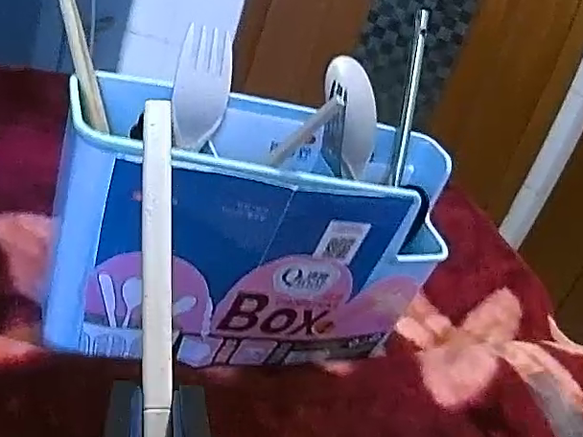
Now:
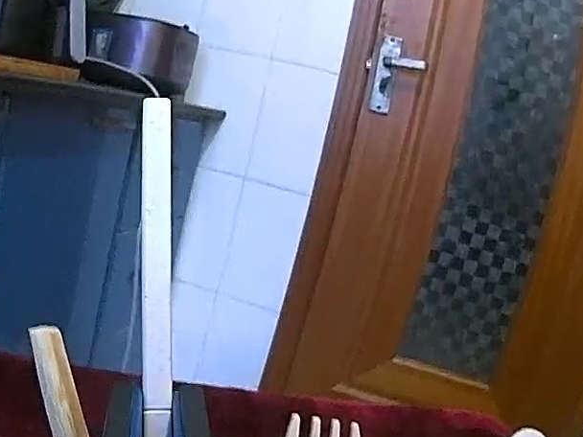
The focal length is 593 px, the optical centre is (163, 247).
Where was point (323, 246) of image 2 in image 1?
[268, 1]
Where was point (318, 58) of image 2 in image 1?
out of view
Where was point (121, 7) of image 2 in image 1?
out of view
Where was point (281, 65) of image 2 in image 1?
out of view
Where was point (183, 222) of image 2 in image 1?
out of view
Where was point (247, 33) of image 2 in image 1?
out of view
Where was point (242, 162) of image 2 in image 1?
out of view
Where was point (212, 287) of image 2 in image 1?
[163, 37]
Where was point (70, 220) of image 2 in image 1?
out of view
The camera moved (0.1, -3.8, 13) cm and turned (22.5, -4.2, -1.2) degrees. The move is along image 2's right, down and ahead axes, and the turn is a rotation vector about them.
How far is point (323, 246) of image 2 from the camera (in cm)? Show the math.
Same point in image 1: (268, 1)
Lens distortion: too large to triangulate
Depth by eye ≈ 135.2 cm
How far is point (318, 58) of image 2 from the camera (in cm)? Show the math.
Same point in image 1: out of view, so can't triangulate
Depth by eye ≈ 131.1 cm
